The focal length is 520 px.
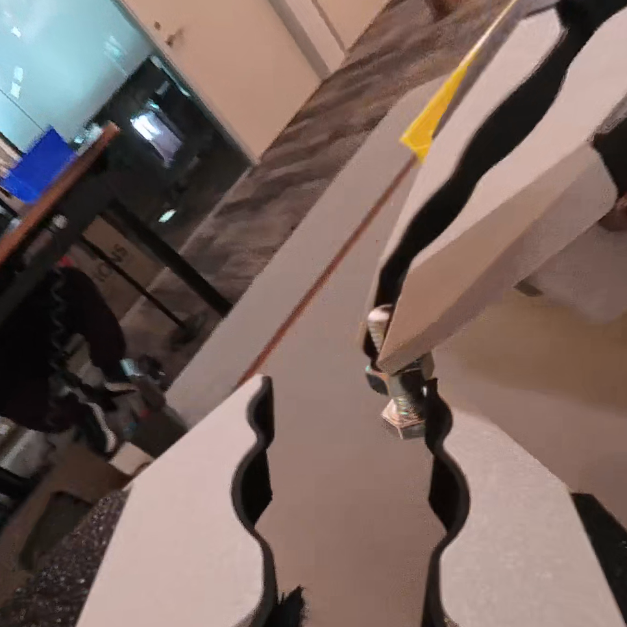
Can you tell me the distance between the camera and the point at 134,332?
360.4 centimetres

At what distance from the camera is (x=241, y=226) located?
11.809 ft

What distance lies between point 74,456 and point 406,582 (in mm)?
468

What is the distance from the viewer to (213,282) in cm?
323.9

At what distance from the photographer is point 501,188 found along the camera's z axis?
12.3cm

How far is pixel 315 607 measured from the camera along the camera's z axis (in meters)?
0.30

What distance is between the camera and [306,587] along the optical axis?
0.32 meters

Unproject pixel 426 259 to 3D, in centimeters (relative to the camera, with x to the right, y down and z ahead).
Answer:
(2.7, -1.1, 12.9)

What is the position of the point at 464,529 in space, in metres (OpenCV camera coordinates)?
(0.025, 0.035, 0.078)

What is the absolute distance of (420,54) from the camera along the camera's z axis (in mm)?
3490

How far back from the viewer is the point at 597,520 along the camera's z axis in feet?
0.26

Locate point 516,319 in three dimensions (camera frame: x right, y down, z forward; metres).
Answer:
(0.147, 0.008, 0.377)

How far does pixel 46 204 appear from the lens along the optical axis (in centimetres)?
162.4
